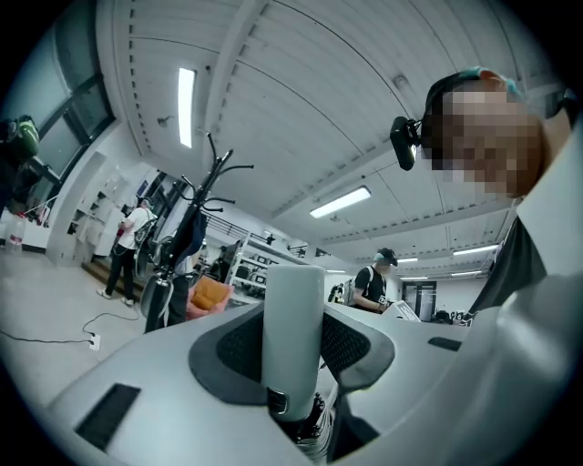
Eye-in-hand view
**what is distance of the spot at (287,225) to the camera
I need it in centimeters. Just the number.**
383.9

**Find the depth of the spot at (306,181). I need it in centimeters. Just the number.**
228.8

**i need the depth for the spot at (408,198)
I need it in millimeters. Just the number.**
1851

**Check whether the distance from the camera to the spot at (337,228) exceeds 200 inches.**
Nope

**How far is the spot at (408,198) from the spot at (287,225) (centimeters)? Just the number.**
288.5

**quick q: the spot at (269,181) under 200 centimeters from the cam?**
Nope

